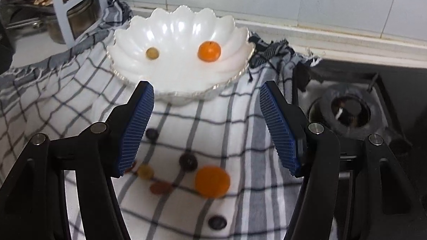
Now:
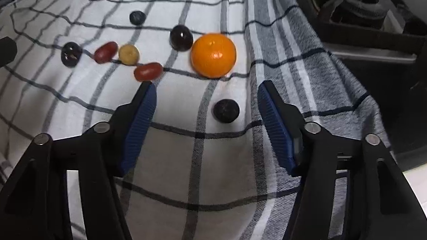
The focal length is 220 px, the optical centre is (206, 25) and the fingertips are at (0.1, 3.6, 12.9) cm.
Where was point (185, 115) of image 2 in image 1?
[187, 222]
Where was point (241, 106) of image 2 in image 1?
[229, 219]
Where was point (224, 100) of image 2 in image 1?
[216, 216]
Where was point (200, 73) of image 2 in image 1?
[200, 192]
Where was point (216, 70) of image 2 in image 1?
[212, 192]
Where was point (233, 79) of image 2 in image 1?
[226, 198]
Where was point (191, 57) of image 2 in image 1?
[195, 182]
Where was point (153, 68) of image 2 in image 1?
[165, 185]
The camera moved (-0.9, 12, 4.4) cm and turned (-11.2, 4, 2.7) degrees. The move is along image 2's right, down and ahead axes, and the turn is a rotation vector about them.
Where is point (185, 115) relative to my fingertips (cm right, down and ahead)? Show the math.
Same point in image 1: (187, 222)
Lens distortion: too large to triangulate
Estimated depth ≈ 18.5 cm
Right of the camera ≈ -1.9 cm
Down from the camera ≈ 8.0 cm
From the fingertips = (right, down, depth) − fingertips = (-1.9, 8.0, 18.5) − (0.1, 3.6, 12.9) = (-2.0, 4.4, 5.6) cm
Would closing now pinch that exact spot? no
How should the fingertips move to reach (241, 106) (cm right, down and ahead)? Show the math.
Same point in image 1: (229, 219)
Lens distortion: too large to triangulate
Estimated depth ≈ 18.9 cm
Right of the camera ≈ 3.2 cm
Down from the camera ≈ 7.3 cm
From the fingertips = (right, down, depth) − fingertips = (3.2, 7.3, 18.9) − (0.1, 3.6, 12.9) = (3.1, 3.7, 6.0) cm
Would closing now pinch that exact spot? no
